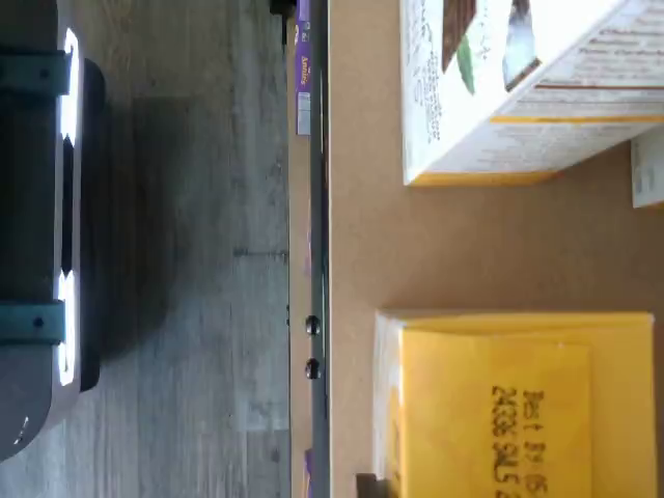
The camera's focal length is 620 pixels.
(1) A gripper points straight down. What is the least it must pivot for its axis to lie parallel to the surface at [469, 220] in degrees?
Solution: 90
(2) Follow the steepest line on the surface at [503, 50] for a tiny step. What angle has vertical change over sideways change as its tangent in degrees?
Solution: 90
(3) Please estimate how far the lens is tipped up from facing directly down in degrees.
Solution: 6
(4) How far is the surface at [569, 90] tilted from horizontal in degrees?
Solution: 89
